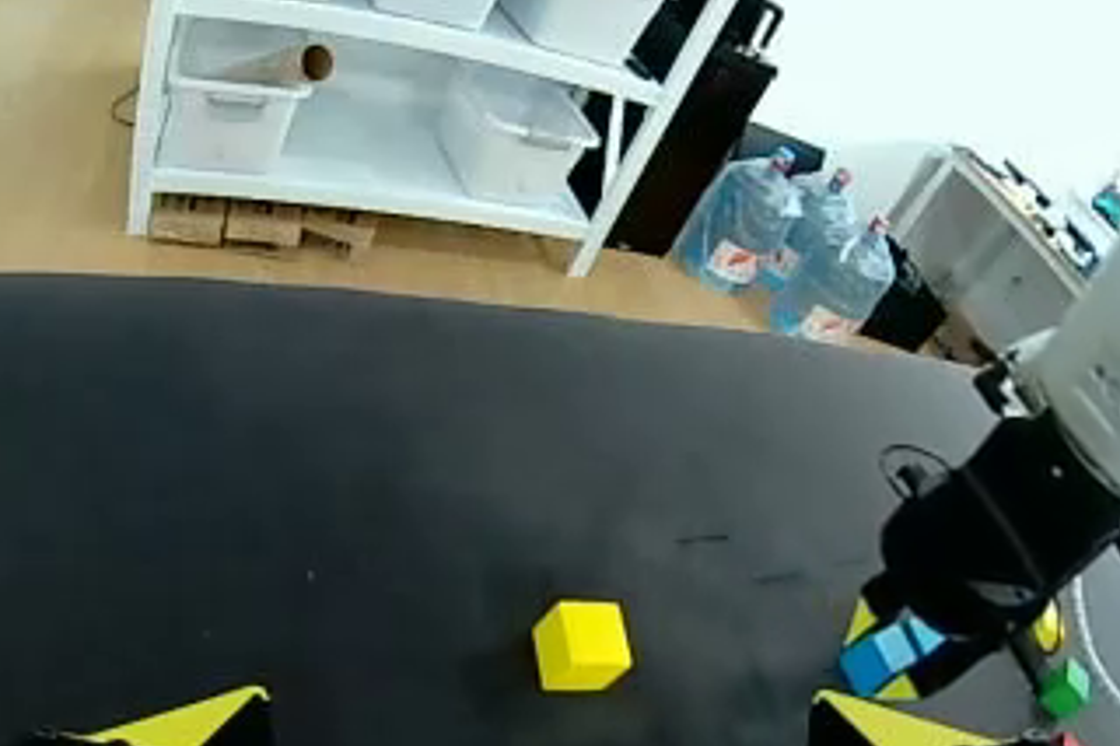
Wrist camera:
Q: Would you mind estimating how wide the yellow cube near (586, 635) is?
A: approximately 1.5 inches
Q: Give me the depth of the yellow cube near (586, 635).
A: approximately 11.9 inches
